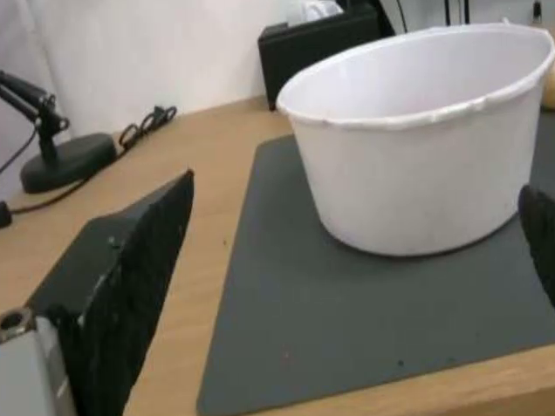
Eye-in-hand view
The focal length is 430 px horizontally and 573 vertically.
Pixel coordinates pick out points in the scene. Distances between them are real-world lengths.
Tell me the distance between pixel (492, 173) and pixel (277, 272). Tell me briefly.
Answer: As the crow flies, pixel (492, 173) to pixel (277, 272) is 17.3 cm.
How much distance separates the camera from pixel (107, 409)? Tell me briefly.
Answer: The scene depth at pixel (107, 409) is 8.7 cm.
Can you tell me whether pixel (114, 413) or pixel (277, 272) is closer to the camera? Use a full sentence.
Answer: Looking at pixel (114, 413) and pixel (277, 272), the camera sits closer to pixel (114, 413).
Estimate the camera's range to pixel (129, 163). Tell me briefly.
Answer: The camera is separated from pixel (129, 163) by 69.8 cm.
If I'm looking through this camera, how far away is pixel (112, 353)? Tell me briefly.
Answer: Pixel (112, 353) has a depth from the camera of 8.8 cm.
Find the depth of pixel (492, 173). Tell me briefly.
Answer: The picture puts pixel (492, 173) at a depth of 27.6 cm.
